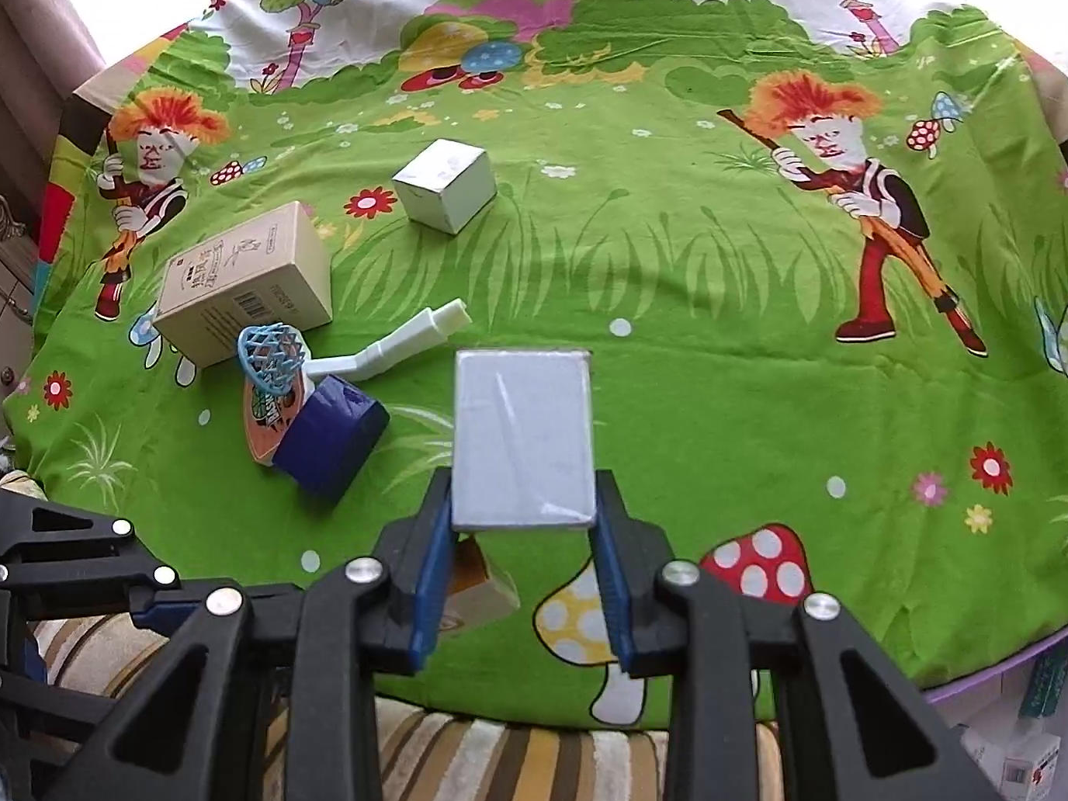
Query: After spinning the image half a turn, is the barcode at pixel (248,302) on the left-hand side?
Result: no
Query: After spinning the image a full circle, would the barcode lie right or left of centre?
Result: left
